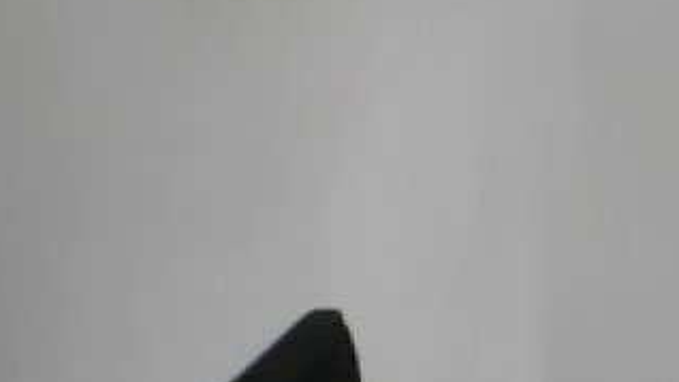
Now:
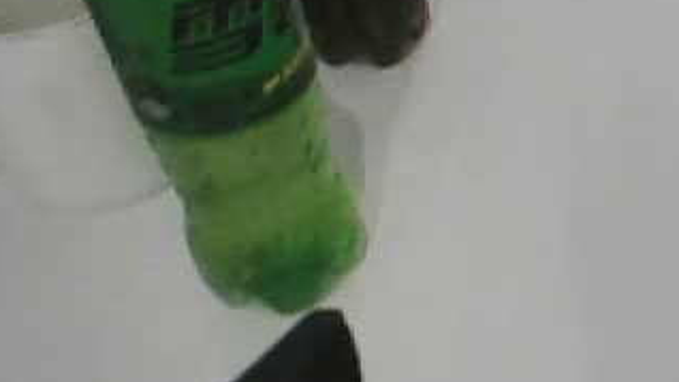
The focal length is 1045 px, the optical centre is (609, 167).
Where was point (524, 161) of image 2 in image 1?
out of view
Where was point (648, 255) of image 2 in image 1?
out of view
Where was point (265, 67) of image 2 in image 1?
out of view
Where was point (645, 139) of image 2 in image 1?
out of view
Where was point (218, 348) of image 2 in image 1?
out of view
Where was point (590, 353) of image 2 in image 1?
out of view
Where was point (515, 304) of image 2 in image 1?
out of view
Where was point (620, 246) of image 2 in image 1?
out of view
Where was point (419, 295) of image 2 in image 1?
out of view
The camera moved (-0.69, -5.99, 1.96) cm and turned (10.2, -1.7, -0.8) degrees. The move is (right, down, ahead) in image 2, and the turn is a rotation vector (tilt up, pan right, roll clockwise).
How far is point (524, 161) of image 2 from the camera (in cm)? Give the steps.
Match in image 1: out of view, so can't triangulate
Depth by eye ≈ 44.4 cm
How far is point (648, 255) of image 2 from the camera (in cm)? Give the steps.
Match in image 1: out of view, so can't triangulate
Depth by eye ≈ 40.5 cm
